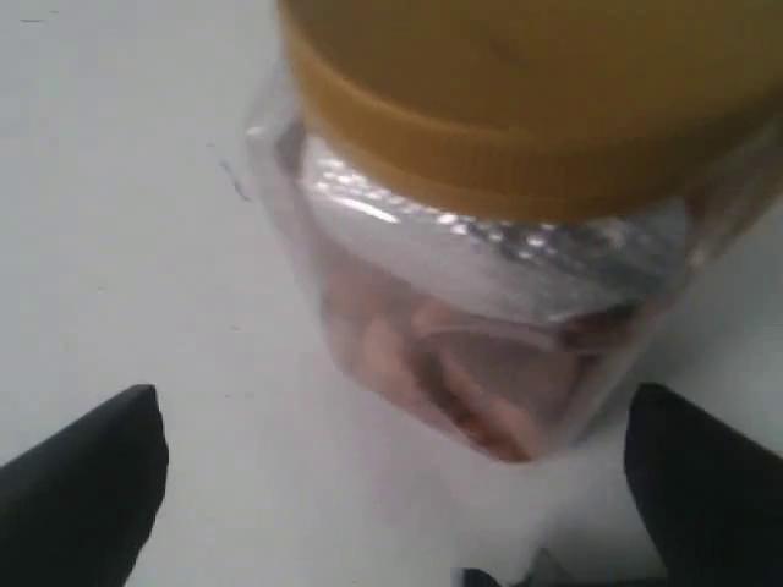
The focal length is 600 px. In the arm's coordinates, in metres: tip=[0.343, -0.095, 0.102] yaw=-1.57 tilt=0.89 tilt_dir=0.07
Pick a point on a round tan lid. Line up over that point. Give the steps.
Round tan lid: at (515, 110)
Going straight down, the gripper lands at: (415, 503)
Offset right in the image ≈ 0.019 m
Offset up in the image ≈ 0.021 m
Image right, in the arm's axes = (cos(yaw), sin(yaw)) = (cos(-1.57), sin(-1.57)) = (0.001, -1.000)
Image up, in the arm's axes = (-sin(yaw), cos(yaw)) = (1.000, 0.001)
Move = offset right × image right + offset up × image up = 0.019 × (0.001, -1.000) + 0.021 × (1.000, 0.001) = (0.021, -0.019) m
Target = tip + move = (0.343, -0.095) + (0.021, -0.019) = (0.364, -0.114) m
Distance to move = √(0.021² + (-0.019)²) = 0.028 m
Lined up before moving (within 0.02 m)? 0.028 ≥ 0.02, so no
